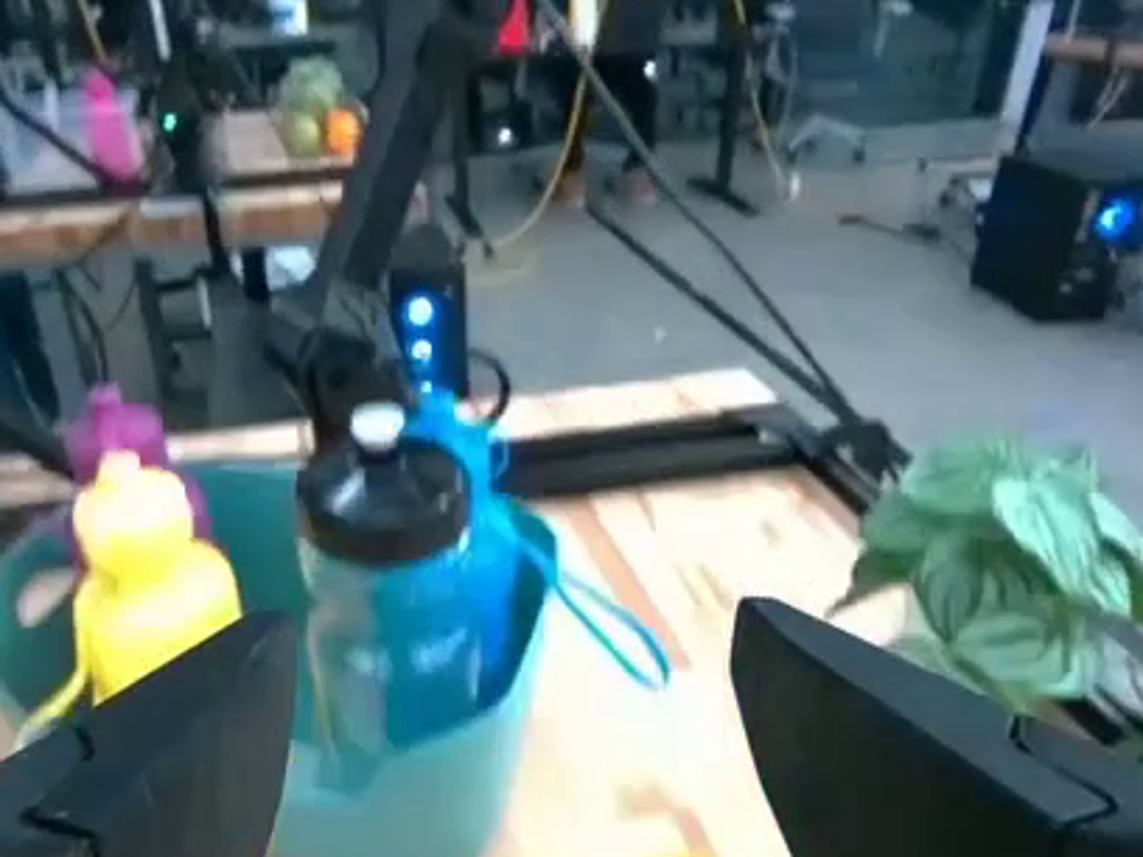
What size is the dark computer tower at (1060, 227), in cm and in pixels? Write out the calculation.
Real span ~ 51.3 cm
Endpoints: (1036, 320), (1077, 163)
Apparent span = sqrt((1077 - 1036)**2 + (320 - 163)**2) = 162 px
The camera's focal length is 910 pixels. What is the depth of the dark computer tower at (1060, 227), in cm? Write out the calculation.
Distance = focal length * real span / apparent span = 910 * 51.3 / 162 = 288.2 cm
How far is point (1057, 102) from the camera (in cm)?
345.8
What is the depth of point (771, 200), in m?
4.72
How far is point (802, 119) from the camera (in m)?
4.94
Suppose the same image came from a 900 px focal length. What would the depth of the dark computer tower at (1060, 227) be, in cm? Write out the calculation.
Distance = focal length * real span / apparent span = 900 * 51.3 / 162 = 285.0 cm
